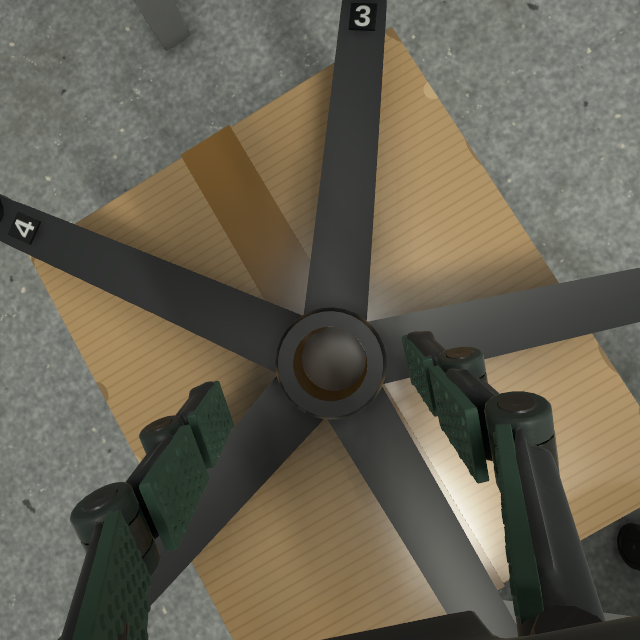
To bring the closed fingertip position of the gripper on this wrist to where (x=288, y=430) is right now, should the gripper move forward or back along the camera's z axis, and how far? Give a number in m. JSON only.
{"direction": "forward", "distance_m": 0.096}

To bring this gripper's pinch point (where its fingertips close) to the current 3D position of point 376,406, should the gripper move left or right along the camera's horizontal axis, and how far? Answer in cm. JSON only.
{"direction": "right", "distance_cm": 3.9}

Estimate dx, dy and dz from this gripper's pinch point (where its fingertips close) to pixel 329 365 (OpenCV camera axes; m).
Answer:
(0.009, 0.003, 0.145)

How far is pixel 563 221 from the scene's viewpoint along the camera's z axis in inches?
20.51

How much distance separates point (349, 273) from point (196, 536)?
204mm

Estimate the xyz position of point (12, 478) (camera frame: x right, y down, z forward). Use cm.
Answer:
(-43.4, 22.4, 55.7)

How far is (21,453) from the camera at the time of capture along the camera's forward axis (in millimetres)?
557

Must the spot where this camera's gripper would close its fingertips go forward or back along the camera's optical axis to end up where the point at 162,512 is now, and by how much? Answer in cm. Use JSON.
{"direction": "back", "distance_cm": 5.2}

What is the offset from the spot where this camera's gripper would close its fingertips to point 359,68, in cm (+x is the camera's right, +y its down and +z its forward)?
(2.9, -20.6, 10.4)

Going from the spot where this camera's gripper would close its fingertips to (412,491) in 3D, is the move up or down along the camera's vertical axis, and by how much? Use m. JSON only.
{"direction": "down", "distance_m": 0.079}

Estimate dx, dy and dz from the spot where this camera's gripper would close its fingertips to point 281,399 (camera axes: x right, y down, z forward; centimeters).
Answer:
(-2.4, 2.0, 9.7)

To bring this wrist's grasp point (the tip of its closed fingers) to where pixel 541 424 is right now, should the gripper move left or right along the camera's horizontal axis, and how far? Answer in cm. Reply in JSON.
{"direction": "right", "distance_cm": 5.6}

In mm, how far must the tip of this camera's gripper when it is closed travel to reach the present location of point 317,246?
130

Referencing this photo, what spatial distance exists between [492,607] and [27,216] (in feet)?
1.33

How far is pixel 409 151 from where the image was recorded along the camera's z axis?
31.6 cm

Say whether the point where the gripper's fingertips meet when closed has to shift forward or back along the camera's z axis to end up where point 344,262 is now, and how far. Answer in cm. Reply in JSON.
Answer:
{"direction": "forward", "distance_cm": 10.1}

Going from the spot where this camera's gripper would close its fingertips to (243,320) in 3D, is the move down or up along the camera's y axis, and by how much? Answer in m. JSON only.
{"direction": "up", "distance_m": 0.033}

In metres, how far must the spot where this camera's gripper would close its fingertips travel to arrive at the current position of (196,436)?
0.05

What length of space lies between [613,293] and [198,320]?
273mm

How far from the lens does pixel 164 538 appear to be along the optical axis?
117 mm
